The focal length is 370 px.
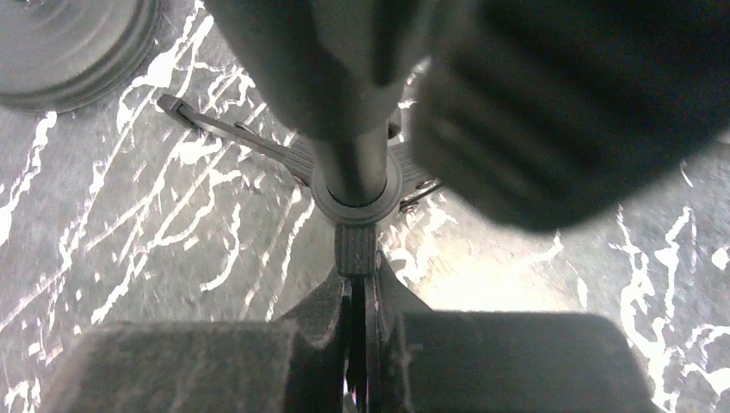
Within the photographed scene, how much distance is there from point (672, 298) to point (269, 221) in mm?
174

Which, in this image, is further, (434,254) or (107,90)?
(107,90)

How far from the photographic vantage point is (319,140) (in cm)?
7.3

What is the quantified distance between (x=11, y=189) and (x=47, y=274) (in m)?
0.05

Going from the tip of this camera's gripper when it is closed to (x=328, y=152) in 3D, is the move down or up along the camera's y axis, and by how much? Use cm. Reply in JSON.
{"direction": "up", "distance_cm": 3.0}

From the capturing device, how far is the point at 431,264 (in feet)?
0.53

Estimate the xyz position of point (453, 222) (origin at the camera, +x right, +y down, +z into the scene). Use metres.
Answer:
(0.038, 0.005, 0.163)

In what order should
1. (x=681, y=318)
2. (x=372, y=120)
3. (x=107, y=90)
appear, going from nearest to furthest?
(x=372, y=120), (x=681, y=318), (x=107, y=90)

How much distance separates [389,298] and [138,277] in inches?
5.13

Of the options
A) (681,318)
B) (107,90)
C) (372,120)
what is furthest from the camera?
(107,90)

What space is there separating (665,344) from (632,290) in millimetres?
23

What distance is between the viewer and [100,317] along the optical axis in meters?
0.16

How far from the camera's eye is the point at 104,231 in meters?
0.17

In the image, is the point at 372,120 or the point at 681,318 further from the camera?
the point at 681,318

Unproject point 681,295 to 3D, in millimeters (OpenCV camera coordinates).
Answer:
(130, 35, 152)

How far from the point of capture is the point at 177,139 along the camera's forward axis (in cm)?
17.8

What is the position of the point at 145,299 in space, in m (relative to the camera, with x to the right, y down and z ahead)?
(-0.097, 0.039, 0.163)

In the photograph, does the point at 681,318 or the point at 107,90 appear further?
the point at 107,90

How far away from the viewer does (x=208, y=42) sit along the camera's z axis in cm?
18.9

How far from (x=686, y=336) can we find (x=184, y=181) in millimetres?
225

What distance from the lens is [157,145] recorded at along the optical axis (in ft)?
0.58

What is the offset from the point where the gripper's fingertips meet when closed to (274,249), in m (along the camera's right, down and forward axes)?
(-0.032, 0.000, 0.015)

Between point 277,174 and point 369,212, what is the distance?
76 mm

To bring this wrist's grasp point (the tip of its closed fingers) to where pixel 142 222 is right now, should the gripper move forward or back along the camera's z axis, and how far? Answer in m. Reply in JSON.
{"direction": "forward", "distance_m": 0.021}

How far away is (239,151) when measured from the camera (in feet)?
0.57

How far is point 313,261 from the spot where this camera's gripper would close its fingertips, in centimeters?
2.1

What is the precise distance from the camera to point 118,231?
0.17m
